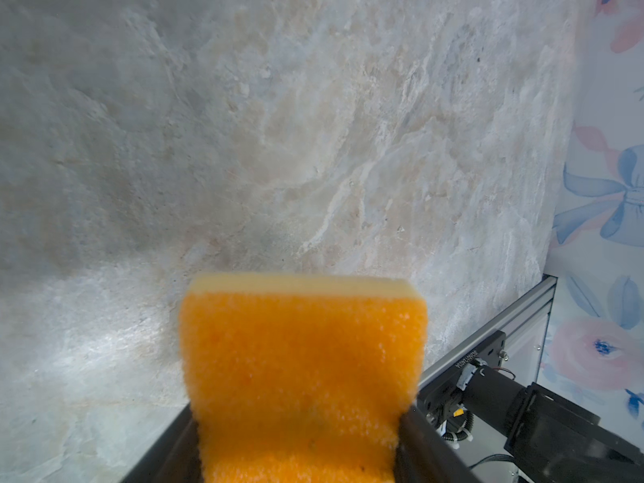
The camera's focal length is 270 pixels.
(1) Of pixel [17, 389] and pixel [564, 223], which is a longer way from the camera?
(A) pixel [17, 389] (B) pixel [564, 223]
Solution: B
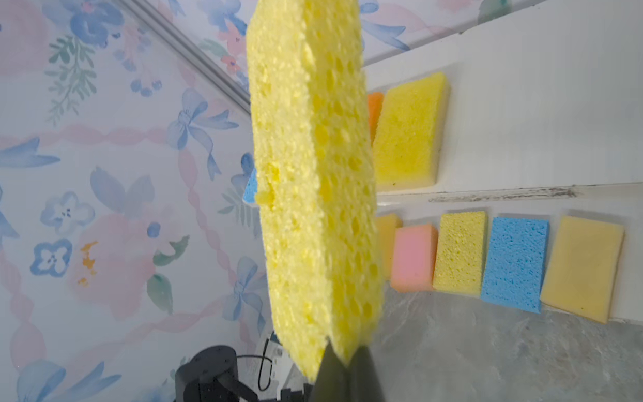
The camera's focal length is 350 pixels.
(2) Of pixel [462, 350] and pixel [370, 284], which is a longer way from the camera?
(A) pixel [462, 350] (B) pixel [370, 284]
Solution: A
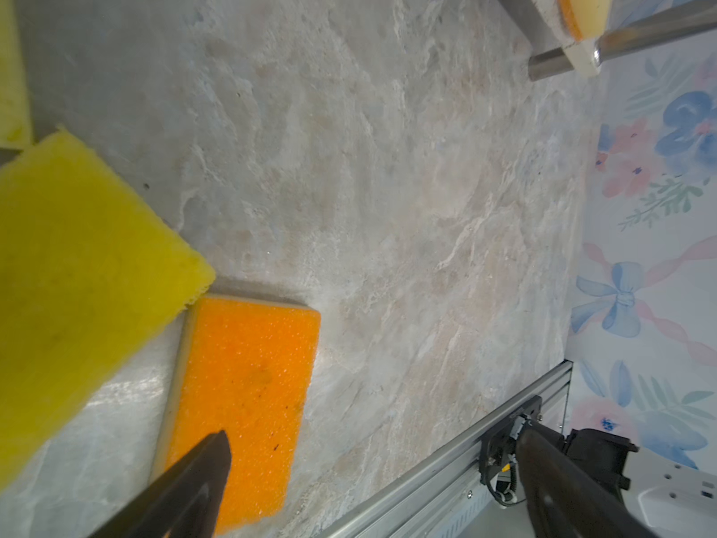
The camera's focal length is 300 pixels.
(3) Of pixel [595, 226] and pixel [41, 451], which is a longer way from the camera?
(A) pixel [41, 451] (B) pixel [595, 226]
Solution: B
